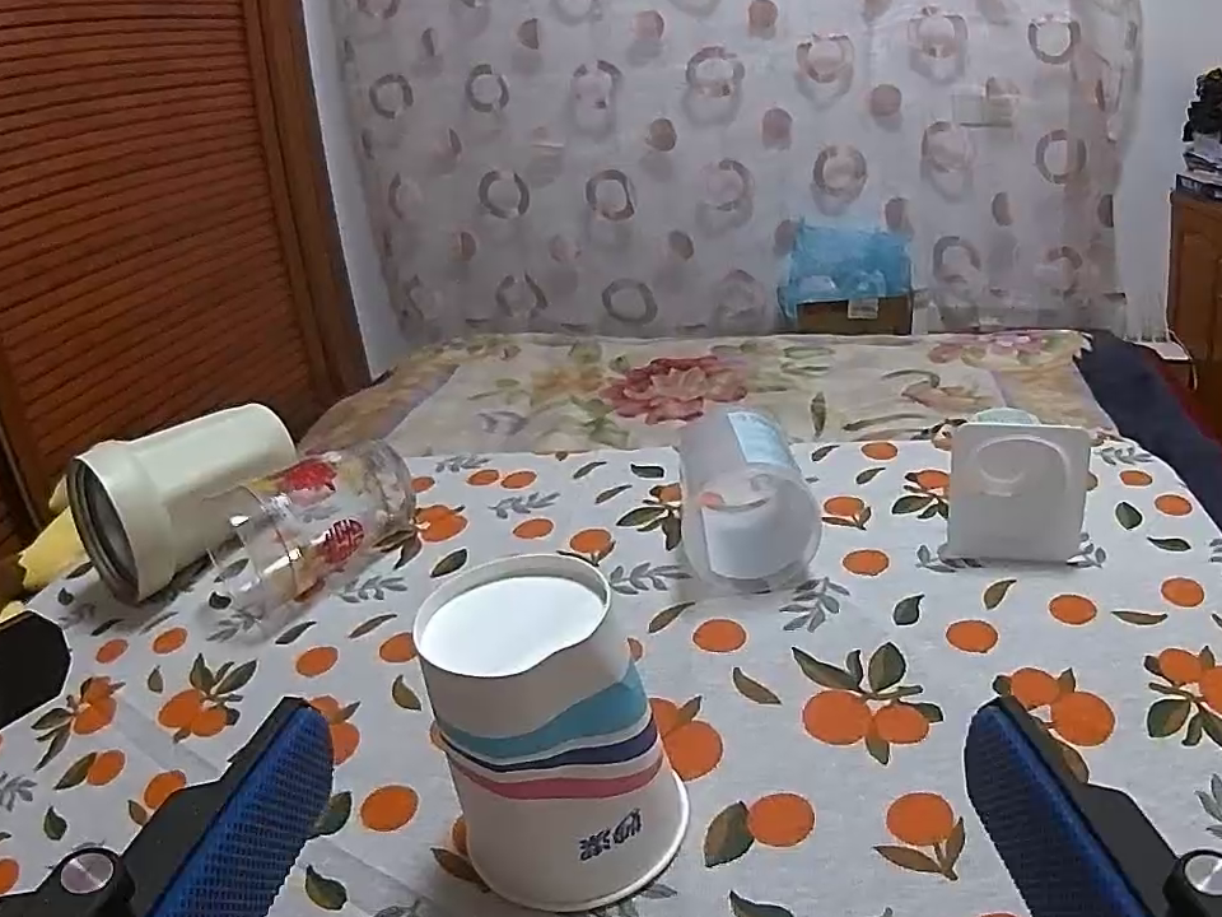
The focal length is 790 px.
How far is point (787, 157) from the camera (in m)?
1.999
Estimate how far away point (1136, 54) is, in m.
1.592
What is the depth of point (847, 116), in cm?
191.4
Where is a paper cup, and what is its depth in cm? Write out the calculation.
Position in the image: (572, 795)
Edge pixels: (447, 759), (650, 706)
Size in pixels = sqrt((650 - 447)^2 + (759 - 706)^2) = 210 px
Real size: about 5.5 cm
Depth = focal length * real size / size in pixels = 790 * 5.5 / 210 = 20.7 cm
